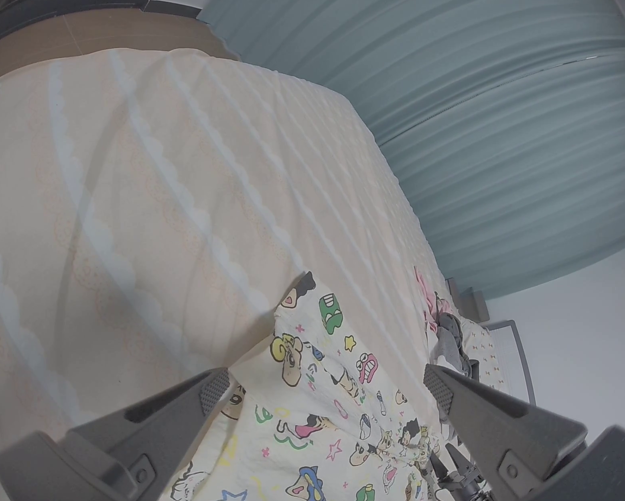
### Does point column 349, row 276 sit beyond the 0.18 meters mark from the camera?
yes

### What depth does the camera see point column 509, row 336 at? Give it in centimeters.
The camera is 114.9 centimeters from point column 509, row 336.

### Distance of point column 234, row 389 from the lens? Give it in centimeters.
Depth: 12.7 centimeters.

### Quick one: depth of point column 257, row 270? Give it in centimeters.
Approximately 19.6 centimeters.

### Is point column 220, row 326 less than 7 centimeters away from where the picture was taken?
no

